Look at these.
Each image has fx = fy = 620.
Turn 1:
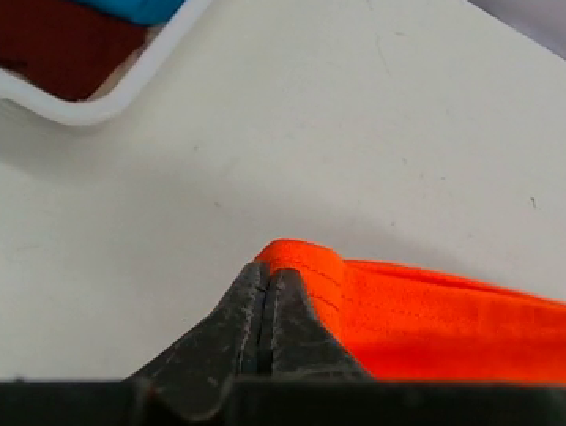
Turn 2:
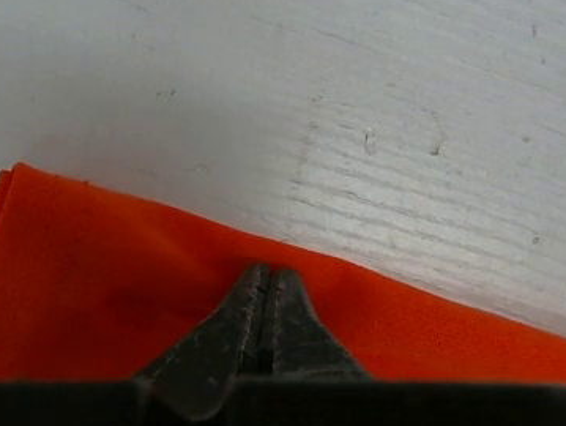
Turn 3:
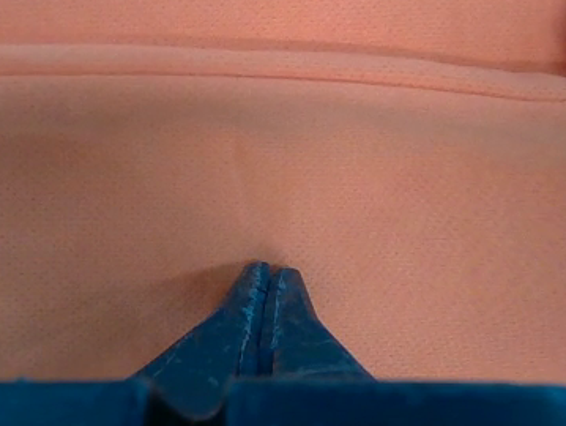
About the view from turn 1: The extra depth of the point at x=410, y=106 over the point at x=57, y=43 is 0.11m.
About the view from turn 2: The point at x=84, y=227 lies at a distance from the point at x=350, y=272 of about 0.06m.
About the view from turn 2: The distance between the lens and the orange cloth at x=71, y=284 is 0.15m.
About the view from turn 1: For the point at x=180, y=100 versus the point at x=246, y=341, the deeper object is the point at x=180, y=100.
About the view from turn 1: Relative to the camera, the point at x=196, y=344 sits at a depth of 0.10m.
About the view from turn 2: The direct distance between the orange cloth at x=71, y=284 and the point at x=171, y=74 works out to 0.06m.
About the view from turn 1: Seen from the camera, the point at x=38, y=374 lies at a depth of 0.41m.
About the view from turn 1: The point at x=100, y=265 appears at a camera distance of 0.44m.
